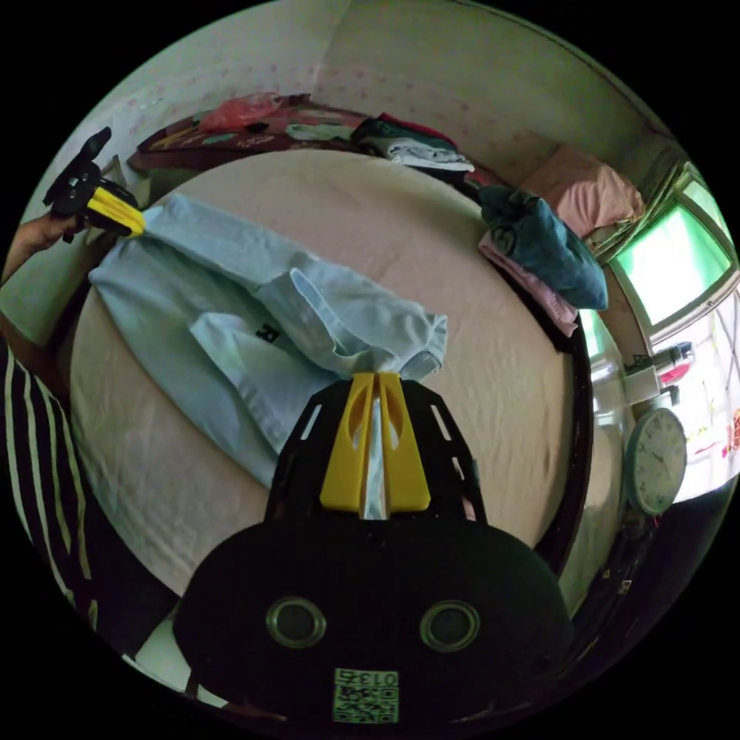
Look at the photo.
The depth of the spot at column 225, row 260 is 9 inches.
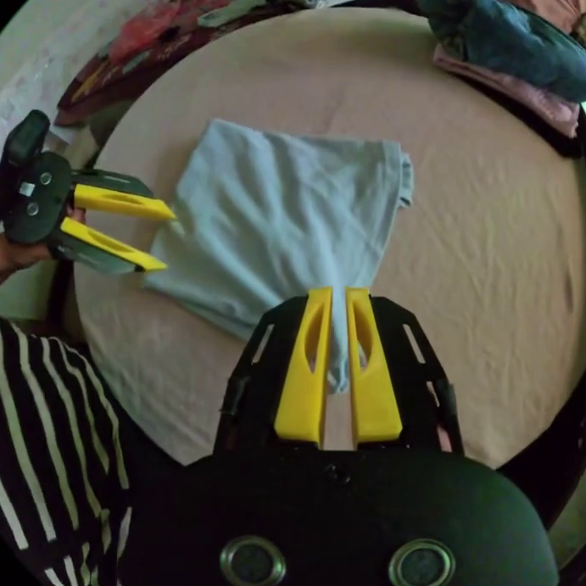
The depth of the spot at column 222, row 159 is 12 inches.
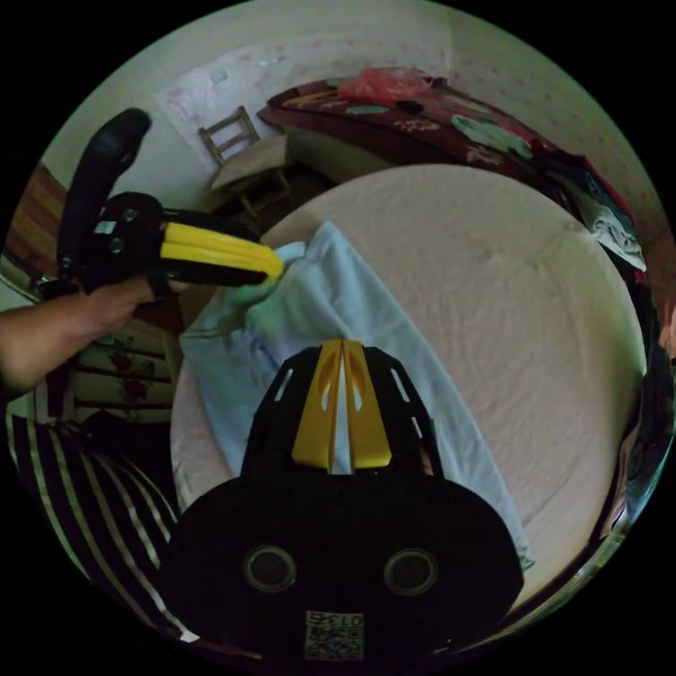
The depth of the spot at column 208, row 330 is 8 inches.
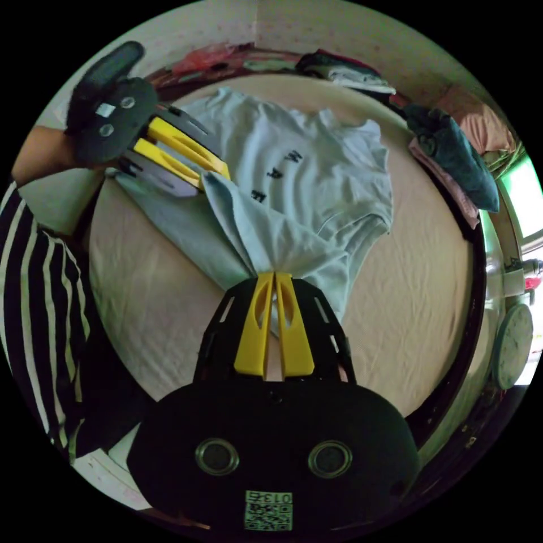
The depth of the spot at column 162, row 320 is 7 inches.
